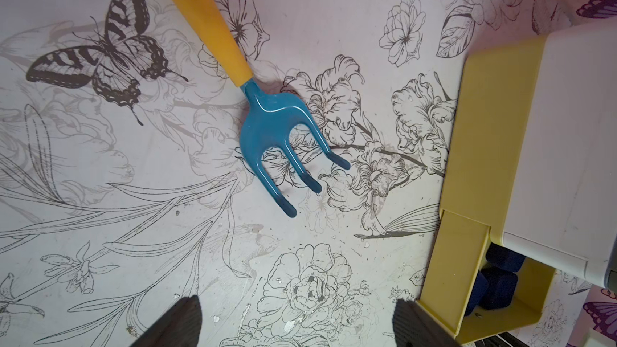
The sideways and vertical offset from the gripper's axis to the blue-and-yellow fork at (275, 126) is 2.1 centimeters to the left and 2.7 centimeters up.
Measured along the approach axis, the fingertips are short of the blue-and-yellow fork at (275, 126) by 14.7 centimeters.
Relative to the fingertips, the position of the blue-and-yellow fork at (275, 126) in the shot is higher.
